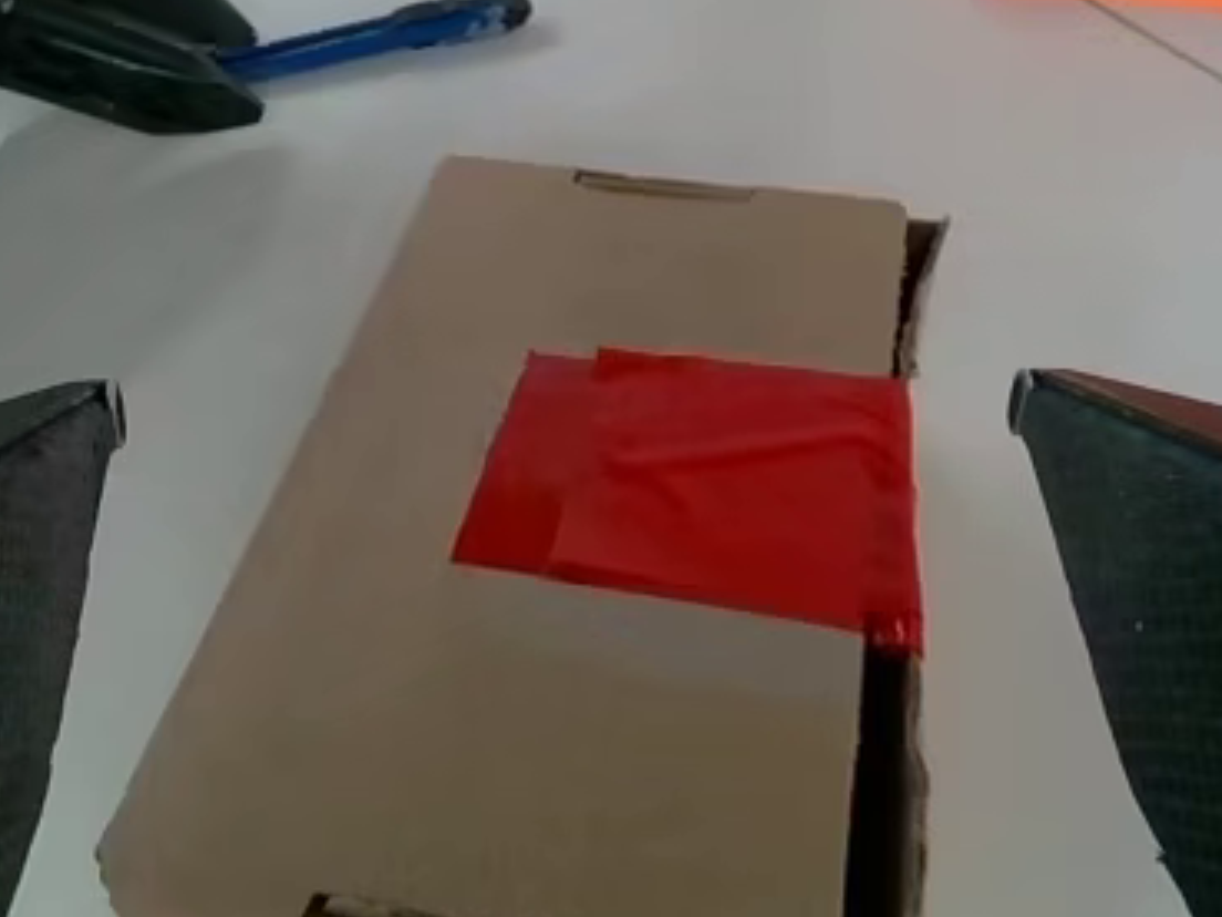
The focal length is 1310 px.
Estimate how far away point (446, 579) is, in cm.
18.1
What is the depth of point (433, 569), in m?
0.182
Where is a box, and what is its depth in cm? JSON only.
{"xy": [473, 835], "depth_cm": 15.2}
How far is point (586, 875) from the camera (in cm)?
14.7
